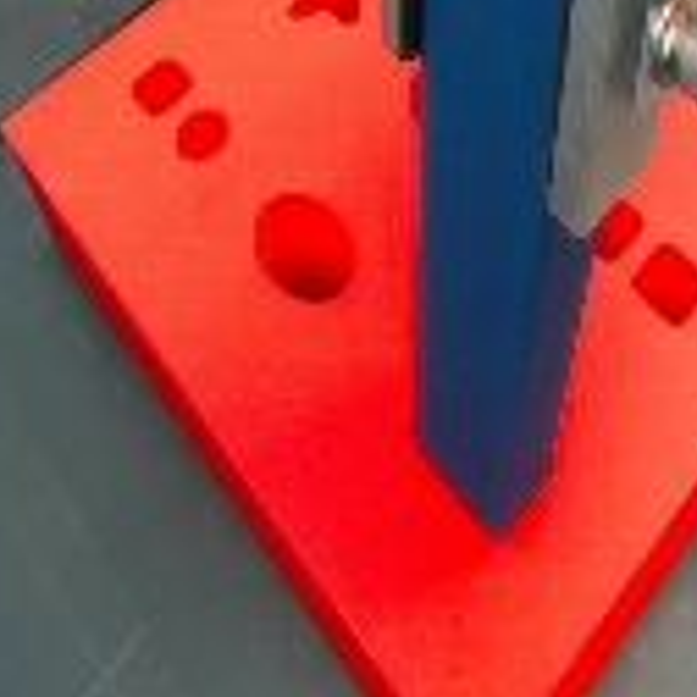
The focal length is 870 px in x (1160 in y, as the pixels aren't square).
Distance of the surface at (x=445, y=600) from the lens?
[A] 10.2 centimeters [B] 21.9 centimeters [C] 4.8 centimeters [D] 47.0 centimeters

B

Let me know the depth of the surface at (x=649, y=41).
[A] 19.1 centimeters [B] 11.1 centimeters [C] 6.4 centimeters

B

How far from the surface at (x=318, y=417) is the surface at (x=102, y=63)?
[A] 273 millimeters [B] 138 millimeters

B

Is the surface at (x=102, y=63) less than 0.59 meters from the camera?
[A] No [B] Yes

B

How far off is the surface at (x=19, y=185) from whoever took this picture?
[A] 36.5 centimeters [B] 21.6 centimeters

A

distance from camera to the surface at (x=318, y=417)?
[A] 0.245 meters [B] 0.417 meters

A

